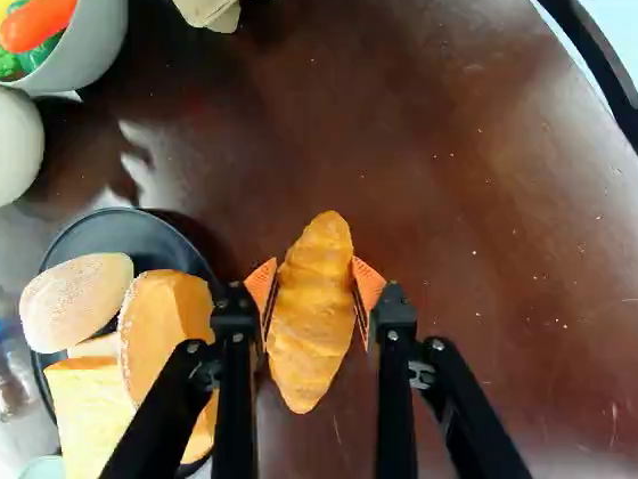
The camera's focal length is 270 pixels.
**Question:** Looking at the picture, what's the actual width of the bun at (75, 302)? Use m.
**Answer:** Close to 0.068 meters.

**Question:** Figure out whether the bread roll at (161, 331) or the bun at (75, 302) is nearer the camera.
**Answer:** The bread roll is the nearer one.

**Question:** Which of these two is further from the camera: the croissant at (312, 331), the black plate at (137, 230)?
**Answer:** It would be the black plate.

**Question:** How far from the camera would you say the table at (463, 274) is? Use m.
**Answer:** That's 0.186 meters.

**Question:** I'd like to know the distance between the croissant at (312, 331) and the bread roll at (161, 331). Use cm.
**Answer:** About 10.7 centimeters.

